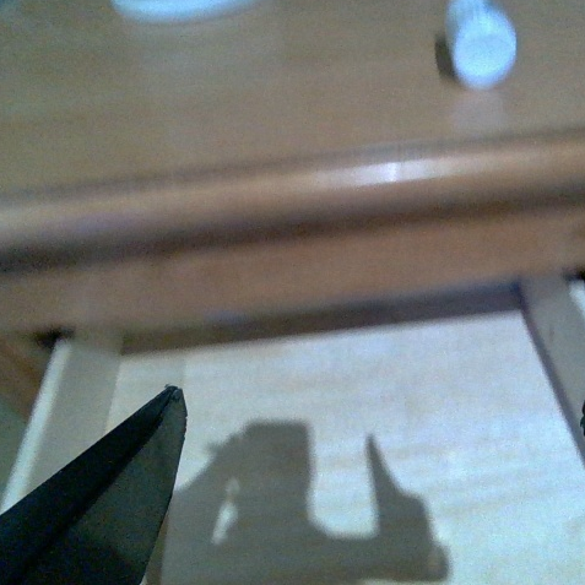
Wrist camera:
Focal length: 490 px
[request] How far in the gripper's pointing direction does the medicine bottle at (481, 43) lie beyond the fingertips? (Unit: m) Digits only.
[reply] 0.161
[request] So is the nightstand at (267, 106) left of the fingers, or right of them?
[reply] left
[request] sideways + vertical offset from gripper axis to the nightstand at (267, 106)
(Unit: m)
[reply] left 0.041, up 0.034
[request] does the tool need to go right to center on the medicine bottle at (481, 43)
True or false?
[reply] True
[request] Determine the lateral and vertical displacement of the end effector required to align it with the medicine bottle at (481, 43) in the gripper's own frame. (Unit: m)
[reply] right 0.052, up 0.059
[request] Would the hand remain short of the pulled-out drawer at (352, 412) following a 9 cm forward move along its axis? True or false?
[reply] True
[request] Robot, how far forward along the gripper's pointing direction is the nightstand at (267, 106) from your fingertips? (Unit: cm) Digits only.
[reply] 15.5
